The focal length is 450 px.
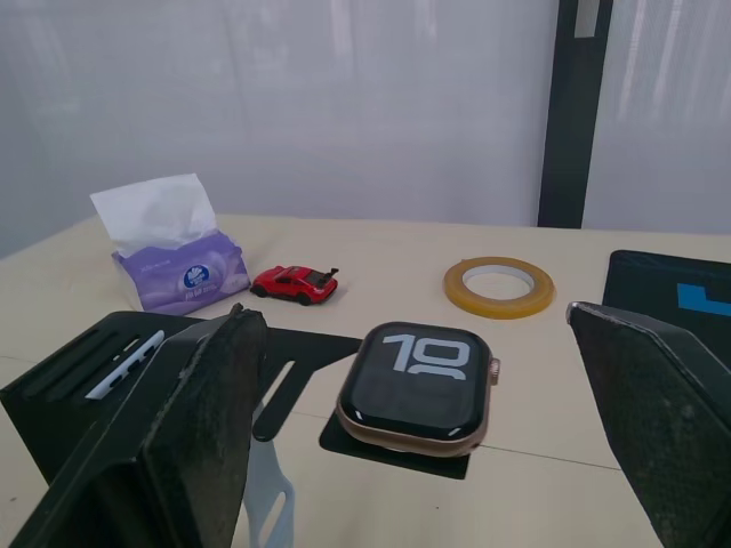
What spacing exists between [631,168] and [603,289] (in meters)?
0.337

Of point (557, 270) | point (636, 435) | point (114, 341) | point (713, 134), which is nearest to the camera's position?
point (636, 435)

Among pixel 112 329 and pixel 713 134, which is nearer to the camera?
pixel 112 329

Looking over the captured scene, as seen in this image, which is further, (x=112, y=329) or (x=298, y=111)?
(x=298, y=111)

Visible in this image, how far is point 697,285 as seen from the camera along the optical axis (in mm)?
466

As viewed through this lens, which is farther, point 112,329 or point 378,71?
point 378,71

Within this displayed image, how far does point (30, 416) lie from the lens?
14.1cm

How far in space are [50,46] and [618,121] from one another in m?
1.073

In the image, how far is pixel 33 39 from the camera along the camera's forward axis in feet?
2.989

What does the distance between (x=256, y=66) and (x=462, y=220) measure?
465 mm

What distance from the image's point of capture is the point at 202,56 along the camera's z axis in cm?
82.4

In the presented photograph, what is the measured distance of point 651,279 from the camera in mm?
486

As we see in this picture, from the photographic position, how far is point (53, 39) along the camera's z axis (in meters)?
0.896

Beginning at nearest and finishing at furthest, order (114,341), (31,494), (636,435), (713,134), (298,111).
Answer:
(636,435) < (114,341) < (31,494) < (713,134) < (298,111)

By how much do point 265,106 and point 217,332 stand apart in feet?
2.765

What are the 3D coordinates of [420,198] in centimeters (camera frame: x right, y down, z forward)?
(10.4, -13.9, 83.4)

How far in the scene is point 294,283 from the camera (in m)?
0.494

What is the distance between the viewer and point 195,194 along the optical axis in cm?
52.7

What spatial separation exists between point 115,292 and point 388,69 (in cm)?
54.2

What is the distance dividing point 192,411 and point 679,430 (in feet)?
0.231

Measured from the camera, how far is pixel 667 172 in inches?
27.32

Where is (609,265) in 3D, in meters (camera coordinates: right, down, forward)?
(0.285, -0.010, 0.521)

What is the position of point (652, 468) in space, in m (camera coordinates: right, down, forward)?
(0.046, 0.031, 0.072)
